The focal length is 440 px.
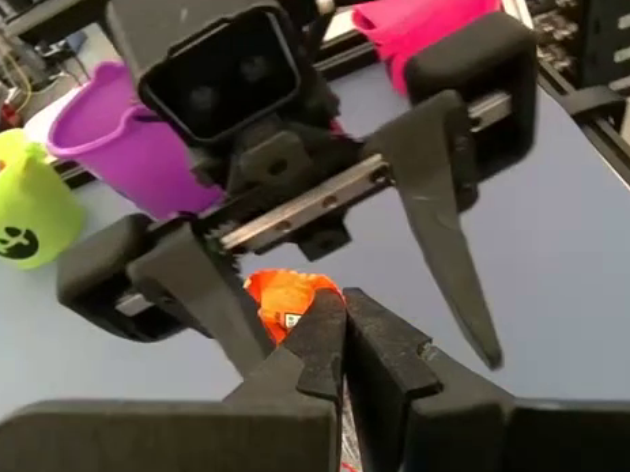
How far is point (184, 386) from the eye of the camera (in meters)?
0.332

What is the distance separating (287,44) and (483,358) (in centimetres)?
10.6

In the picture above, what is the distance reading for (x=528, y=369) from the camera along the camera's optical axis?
0.837 feet

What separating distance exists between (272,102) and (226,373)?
0.237 metres

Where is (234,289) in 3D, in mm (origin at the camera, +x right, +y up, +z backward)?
(-26, -17, -144)

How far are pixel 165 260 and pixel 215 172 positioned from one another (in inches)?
1.50

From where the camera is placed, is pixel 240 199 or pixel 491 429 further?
pixel 240 199

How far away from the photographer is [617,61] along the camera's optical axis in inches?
21.43

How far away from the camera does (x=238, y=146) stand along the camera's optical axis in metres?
0.154

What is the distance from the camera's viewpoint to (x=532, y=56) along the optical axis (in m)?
0.138

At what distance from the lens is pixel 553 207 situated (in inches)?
12.49

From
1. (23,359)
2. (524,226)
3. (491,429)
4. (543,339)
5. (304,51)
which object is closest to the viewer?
(491,429)

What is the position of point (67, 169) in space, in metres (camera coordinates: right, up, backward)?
(-0.361, 0.097, -0.629)

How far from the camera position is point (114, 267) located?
0.147 meters

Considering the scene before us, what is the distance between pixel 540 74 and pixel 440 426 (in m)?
0.454

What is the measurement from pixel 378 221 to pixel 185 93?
0.255 metres

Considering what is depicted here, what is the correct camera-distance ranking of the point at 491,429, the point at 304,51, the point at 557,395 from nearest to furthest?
the point at 491,429 < the point at 304,51 < the point at 557,395

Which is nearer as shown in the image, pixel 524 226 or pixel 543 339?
pixel 543 339

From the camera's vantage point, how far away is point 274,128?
0.495 ft

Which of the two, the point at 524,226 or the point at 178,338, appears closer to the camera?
the point at 524,226

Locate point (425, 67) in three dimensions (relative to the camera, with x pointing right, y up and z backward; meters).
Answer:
(0.035, 0.053, -0.140)

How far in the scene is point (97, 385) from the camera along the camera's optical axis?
1.200ft

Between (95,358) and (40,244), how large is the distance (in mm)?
196
